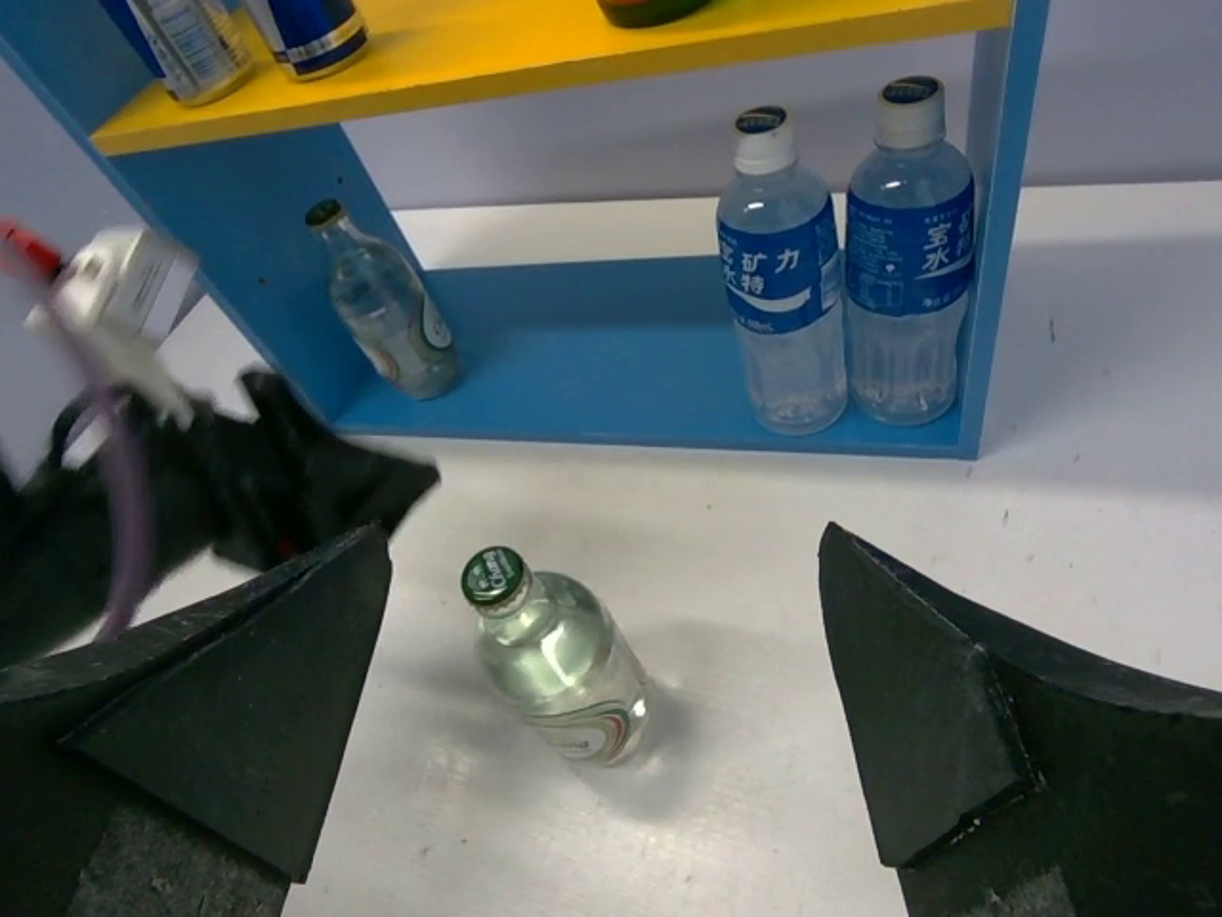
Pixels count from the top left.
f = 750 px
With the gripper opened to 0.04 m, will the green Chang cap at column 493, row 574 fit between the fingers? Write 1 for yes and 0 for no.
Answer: 1
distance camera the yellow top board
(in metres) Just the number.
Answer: 0.370
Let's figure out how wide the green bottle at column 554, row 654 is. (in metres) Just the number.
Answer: 0.058
